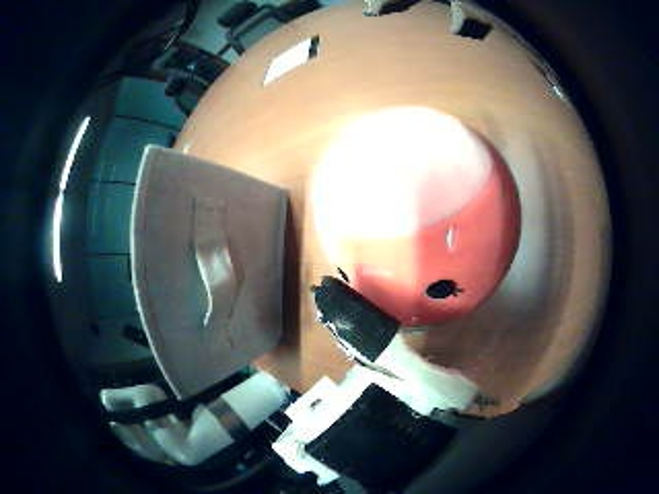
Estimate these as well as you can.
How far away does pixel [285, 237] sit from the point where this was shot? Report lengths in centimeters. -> 19.7 centimeters
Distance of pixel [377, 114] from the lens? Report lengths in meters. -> 0.139 meters
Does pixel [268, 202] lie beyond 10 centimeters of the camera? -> Yep
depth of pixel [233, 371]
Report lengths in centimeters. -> 12.6 centimeters
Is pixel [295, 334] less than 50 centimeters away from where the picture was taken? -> Yep
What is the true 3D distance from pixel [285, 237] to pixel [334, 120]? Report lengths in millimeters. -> 165 millimeters
